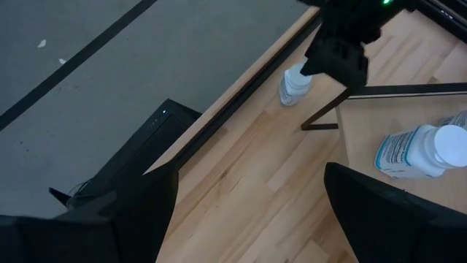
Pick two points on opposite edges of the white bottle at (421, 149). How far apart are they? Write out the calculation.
Actual span ~ 5.2 cm
Opposite edges: (421, 126), (421, 177)
Span in pixels = 177 - 126 = 51 px
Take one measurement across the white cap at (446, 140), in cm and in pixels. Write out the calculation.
Actual span ~ 3.8 cm
Opposite edges: (446, 126), (446, 167)
Span in pixels = 167 - 126 = 41 px
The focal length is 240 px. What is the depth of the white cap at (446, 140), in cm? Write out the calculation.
Depth = focal length * actual span / span in pixels = 240 * 3.8 / 41 = 22.2 cm
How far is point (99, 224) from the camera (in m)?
0.054
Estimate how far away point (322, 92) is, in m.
0.468
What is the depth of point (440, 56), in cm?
49.6
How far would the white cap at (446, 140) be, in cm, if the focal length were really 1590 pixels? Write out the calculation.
Depth = focal length * actual span / span in pixels = 1590 * 3.8 / 41 = 147.4 cm
